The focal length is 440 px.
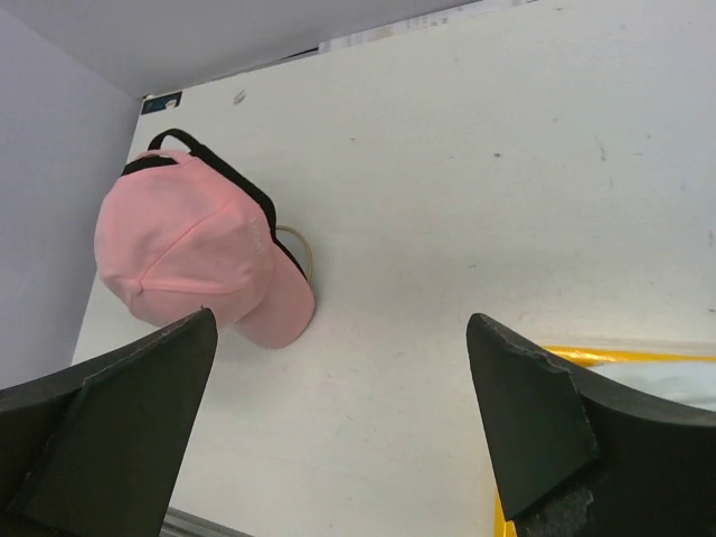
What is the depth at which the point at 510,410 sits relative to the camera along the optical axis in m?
0.110

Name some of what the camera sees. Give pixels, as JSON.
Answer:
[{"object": "gold wire stand", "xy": [300, 248]}]

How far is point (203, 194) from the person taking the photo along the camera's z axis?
421 millimetres

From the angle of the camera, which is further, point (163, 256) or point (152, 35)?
point (152, 35)

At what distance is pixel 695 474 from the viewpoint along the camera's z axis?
0.054m

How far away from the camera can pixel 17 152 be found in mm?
729

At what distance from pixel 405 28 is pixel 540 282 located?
437 millimetres

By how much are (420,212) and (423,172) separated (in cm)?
5.4

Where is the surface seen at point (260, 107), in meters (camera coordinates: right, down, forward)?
(-0.165, -0.281, 0.733)

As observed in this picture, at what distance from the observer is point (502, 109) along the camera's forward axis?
0.538 meters

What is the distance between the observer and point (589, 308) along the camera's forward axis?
0.438 metres

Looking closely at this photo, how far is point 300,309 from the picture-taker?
54.9cm

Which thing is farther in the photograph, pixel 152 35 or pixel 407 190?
pixel 152 35

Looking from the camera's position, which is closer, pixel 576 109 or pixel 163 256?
pixel 163 256

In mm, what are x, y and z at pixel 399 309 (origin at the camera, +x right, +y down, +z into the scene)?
(50, 41, 526)

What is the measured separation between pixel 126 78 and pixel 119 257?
63.7 cm

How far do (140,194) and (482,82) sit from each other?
431mm

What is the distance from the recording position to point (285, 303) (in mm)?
533
